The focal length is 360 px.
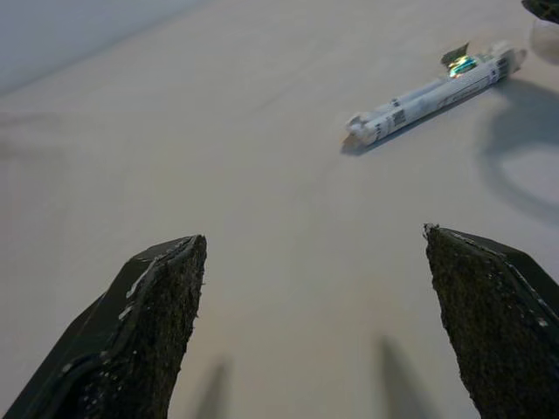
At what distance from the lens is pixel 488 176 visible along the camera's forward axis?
0.195m

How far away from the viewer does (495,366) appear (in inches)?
2.82

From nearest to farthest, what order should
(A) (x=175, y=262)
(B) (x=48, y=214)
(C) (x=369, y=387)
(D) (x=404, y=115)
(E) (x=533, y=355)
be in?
(E) (x=533, y=355), (A) (x=175, y=262), (C) (x=369, y=387), (D) (x=404, y=115), (B) (x=48, y=214)

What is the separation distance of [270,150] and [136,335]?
0.221m

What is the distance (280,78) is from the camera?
36.0 centimetres

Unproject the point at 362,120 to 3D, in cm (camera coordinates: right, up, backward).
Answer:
(5.5, 6.3, -24.4)

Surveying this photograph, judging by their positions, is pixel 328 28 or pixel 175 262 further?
pixel 328 28

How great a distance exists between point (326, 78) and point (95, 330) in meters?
0.316

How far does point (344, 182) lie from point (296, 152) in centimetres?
5.3

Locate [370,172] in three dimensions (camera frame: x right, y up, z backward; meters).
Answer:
(0.055, 0.025, -0.224)

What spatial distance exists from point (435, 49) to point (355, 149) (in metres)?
0.144

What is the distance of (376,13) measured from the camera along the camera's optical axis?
1.352 feet

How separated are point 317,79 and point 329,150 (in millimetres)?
117

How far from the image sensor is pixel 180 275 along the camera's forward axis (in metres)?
0.086

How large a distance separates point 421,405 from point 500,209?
0.341ft

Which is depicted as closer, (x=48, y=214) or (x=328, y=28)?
(x=48, y=214)

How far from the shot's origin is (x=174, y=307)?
8.1 cm

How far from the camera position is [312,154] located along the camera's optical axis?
254 millimetres

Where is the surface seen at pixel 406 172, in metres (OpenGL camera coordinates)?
(0.075, 0.024, -0.215)

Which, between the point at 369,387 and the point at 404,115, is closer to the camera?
the point at 369,387

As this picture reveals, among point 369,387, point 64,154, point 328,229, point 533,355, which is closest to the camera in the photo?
point 533,355

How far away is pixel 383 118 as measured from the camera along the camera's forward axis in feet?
0.798

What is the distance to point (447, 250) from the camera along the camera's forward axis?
0.091 m
